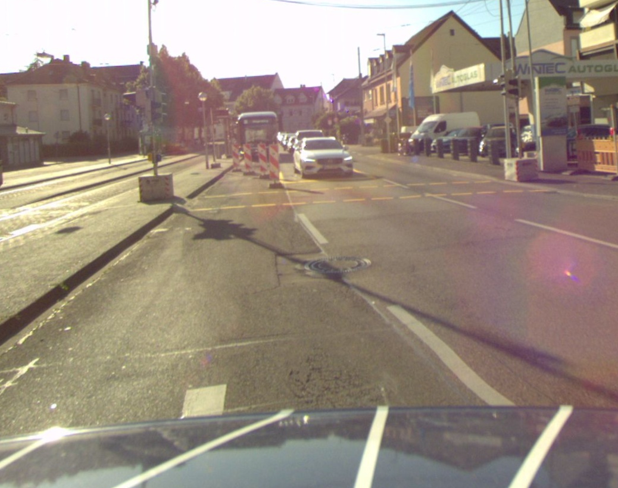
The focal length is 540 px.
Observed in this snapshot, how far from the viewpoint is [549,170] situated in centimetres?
1636

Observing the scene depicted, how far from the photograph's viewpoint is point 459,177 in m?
18.4

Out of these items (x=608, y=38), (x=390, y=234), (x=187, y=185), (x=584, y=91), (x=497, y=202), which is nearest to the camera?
(x=390, y=234)

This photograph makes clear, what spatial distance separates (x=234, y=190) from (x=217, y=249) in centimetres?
930

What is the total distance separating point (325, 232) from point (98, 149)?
6918 centimetres

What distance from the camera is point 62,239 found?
33.6 feet

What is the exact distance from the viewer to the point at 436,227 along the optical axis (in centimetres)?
923

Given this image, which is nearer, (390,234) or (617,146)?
(390,234)

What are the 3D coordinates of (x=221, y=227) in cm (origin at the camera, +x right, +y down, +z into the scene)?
(-156, -38, 1064)

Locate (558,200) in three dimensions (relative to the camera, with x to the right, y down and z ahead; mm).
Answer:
(5734, -954, 11774)

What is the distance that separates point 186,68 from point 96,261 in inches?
2915

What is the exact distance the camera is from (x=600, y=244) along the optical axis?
7165 millimetres

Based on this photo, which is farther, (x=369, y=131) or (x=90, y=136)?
(x=90, y=136)

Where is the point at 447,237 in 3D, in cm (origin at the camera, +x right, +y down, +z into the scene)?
(216, -10, 823)

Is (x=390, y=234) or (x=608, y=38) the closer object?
(x=390, y=234)

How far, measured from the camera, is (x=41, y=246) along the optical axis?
9743 mm

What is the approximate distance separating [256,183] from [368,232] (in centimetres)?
1098

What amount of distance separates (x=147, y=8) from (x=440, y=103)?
42.1 m

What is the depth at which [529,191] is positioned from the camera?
13767 millimetres

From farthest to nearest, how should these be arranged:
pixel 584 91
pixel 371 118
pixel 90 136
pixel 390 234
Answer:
1. pixel 90 136
2. pixel 371 118
3. pixel 584 91
4. pixel 390 234

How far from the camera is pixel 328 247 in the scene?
812 centimetres

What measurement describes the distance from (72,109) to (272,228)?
255 ft

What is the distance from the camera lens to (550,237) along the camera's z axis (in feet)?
25.9
